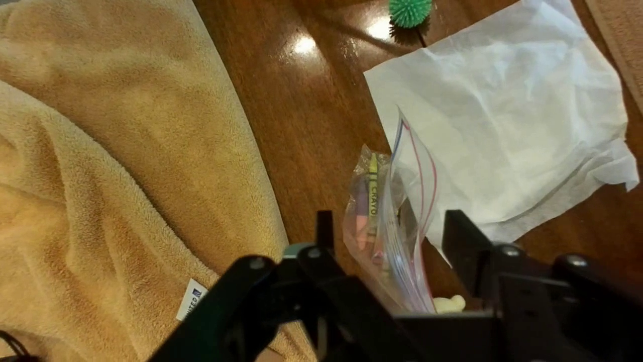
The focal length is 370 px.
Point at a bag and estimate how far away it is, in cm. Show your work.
Pixel: (394, 190)
Edge pixels: (346, 212), (434, 213)
Apparent size = sqrt((434 - 346)**2 + (213 - 212)**2) = 88 px
Real size ~ 8.0 cm
Depth = focal length * real size / apparent size = 370 * 8.0 / 88 = 33.6 cm
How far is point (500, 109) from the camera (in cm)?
31.7
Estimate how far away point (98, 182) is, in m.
0.373
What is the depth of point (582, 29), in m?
0.307
